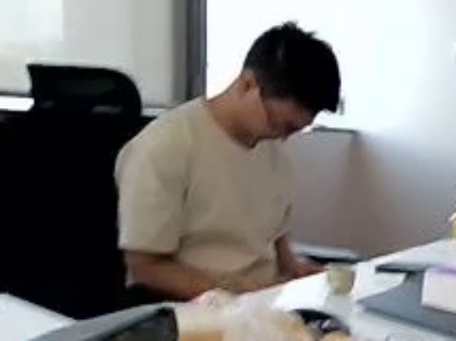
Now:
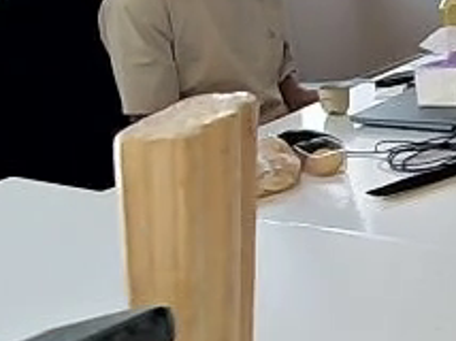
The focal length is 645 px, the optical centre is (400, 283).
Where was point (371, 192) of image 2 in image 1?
out of view
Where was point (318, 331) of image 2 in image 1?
out of view
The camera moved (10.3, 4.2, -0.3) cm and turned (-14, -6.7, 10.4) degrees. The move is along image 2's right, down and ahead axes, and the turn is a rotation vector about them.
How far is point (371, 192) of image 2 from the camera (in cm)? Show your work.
Same point in image 1: out of view, so can't triangulate
Estimated depth ≈ 70.5 cm
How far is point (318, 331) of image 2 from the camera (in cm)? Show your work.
Same point in image 1: out of view, so can't triangulate
Estimated depth ≈ 47.5 cm
